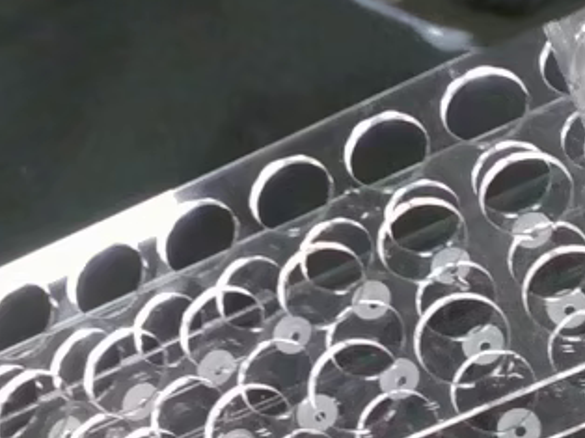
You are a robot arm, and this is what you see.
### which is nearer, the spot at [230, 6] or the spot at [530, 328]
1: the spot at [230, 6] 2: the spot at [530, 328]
2: the spot at [530, 328]

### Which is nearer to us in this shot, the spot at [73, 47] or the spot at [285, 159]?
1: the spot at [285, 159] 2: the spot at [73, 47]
1: the spot at [285, 159]

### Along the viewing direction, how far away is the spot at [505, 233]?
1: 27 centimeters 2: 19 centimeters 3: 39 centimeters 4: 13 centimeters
1: 27 centimeters

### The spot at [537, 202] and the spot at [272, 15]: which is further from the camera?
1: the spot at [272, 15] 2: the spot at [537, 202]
1: the spot at [272, 15]

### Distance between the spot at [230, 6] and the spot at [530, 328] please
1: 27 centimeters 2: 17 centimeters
2: 17 centimeters

